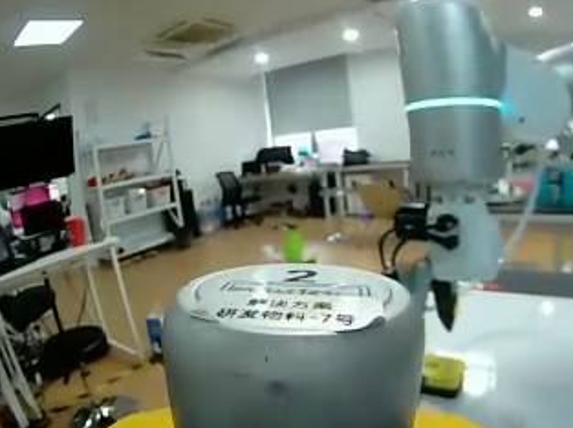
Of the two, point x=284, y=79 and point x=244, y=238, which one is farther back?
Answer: point x=284, y=79
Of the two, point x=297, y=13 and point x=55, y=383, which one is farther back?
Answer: point x=297, y=13
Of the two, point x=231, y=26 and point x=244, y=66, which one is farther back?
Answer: point x=244, y=66
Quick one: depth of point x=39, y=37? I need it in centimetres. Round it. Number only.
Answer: 291
